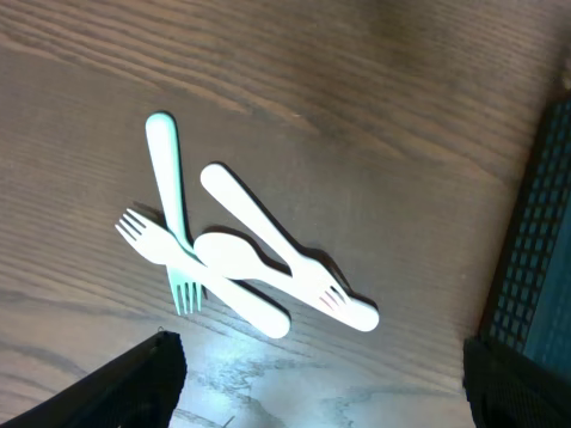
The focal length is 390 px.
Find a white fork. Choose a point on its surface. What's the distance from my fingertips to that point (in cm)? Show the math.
Where the fingertips would meet: at (315, 353), depth ≈ 9.5 cm
White fork: at (151, 239), depth ≈ 30.0 cm
Ahead = object depth − fingertip depth = 30.0 − 9.5 = 20.5 cm
Right of the fingertips ≈ -13.0 cm
Down from the fingertips ≈ -1.5 cm
Total distance = √(ahead² + right² + down²) = √(20.5² + (-13.0)² + (-1.5)²) = 24.3 cm
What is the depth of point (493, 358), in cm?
8.2
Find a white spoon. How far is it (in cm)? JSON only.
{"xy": [227, 255], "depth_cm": 30.9}
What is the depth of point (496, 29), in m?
0.326
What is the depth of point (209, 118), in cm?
31.7
